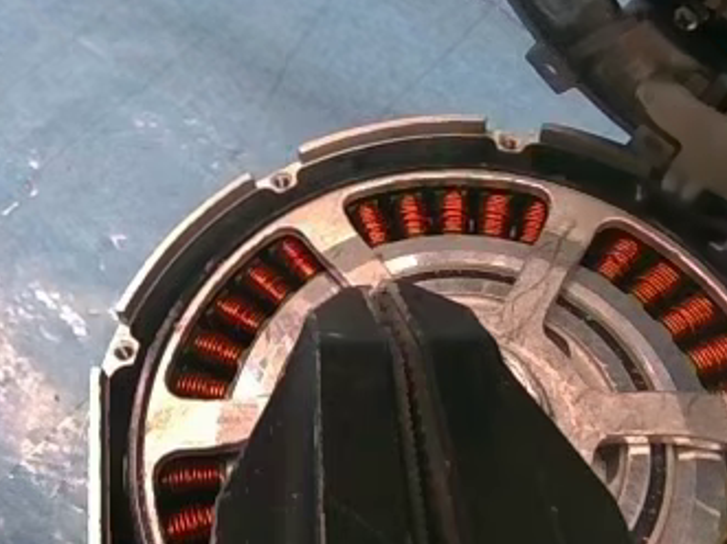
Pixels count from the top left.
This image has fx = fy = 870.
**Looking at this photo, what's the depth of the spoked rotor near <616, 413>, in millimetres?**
Depth: 113 mm.

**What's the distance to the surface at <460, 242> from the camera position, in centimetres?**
It's 11.8 cm away.

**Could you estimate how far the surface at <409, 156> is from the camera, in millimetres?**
Around 119 mm.

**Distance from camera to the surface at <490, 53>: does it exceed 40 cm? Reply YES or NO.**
NO

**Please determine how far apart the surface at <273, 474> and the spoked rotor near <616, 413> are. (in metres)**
Around 0.057 m.

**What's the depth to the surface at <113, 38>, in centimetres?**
It's 19.4 cm away.

